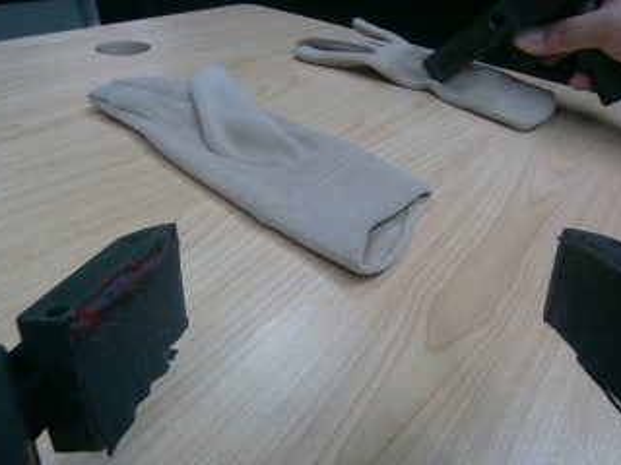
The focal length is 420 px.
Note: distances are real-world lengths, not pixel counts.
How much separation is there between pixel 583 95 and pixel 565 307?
1.240ft

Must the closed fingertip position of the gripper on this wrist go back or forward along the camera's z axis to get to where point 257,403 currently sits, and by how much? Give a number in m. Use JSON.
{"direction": "forward", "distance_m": 0.021}

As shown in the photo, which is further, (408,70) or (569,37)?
(408,70)

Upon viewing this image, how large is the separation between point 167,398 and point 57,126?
0.22 metres

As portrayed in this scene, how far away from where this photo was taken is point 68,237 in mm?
191

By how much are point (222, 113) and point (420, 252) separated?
0.502ft

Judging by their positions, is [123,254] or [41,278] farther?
[41,278]

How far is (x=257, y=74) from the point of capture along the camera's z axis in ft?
1.21

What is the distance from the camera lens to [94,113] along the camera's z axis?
0.29 metres

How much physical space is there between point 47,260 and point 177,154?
0.10 meters

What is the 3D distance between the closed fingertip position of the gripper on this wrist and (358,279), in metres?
0.07

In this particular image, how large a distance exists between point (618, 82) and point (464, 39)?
11.1 cm

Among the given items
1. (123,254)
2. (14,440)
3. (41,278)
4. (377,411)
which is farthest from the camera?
(41,278)

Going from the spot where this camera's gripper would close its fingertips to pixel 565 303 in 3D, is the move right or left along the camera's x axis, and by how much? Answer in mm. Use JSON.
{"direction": "right", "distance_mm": 40}

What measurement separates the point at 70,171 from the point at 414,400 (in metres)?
0.21

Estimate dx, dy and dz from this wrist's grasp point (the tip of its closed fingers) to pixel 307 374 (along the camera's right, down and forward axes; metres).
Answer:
(-0.015, 0.042, 0.030)

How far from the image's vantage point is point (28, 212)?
0.667ft

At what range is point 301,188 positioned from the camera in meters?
0.23

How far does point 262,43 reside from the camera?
1.459 ft

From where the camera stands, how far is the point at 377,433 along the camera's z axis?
0.13 meters

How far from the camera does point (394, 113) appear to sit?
32.2 cm

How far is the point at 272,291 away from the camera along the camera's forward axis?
17.1cm

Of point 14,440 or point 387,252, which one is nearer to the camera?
point 14,440

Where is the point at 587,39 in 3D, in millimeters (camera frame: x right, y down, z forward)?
(185, -129, 272)

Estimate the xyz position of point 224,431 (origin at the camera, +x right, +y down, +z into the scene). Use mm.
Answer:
(-26, 59, 126)

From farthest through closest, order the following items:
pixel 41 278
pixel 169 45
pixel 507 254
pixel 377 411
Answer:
pixel 169 45 > pixel 507 254 > pixel 41 278 > pixel 377 411

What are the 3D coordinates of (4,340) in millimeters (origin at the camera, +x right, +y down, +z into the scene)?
(-104, 37, 146)
